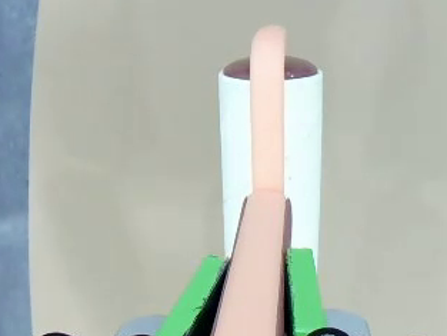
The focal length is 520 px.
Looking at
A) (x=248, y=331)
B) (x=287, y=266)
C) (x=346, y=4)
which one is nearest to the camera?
(x=248, y=331)

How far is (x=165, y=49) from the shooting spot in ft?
1.106

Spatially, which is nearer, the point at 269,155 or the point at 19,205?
the point at 269,155

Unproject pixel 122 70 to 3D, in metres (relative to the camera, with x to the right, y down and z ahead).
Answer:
(-0.068, -0.064, 0.339)

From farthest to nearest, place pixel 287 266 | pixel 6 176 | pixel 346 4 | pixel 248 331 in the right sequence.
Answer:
pixel 6 176 → pixel 346 4 → pixel 287 266 → pixel 248 331

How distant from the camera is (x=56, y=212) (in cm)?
35.4

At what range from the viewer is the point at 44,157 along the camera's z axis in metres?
0.348

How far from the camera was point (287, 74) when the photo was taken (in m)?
0.201

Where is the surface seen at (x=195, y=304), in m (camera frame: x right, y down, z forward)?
(-0.007, 0.035, 0.130)

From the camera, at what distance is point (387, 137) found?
34.6 cm

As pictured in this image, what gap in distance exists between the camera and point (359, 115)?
34.4 cm

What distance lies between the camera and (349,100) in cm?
34.2

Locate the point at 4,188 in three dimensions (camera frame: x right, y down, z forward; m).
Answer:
(-0.519, 0.051, 1.162)

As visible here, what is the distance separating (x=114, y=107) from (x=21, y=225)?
0.940 metres

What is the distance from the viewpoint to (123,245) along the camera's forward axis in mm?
356

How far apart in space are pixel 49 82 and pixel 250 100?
0.679 feet

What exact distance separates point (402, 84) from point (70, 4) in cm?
23.4

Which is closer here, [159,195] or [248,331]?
[248,331]

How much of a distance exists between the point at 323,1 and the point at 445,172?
0.148 m

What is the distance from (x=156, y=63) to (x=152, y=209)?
0.098 m

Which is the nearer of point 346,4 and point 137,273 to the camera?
point 346,4

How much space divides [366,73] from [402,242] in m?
0.124

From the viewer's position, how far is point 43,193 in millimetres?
352
